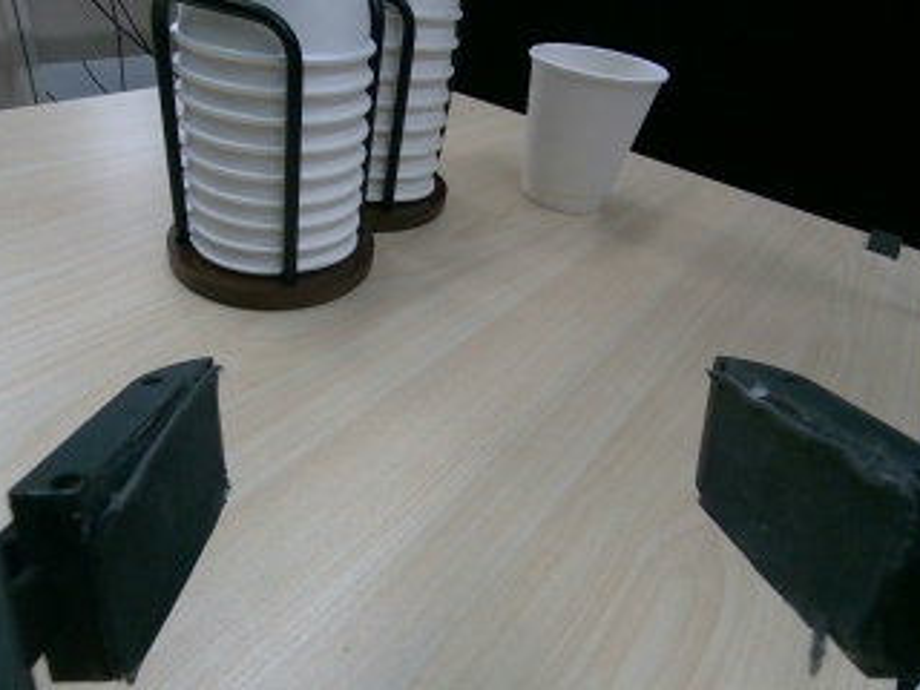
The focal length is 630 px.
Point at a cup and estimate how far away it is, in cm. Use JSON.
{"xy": [593, 84], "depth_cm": 36.9}
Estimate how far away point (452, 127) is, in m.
0.547
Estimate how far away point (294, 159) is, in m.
0.258
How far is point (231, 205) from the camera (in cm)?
27.8
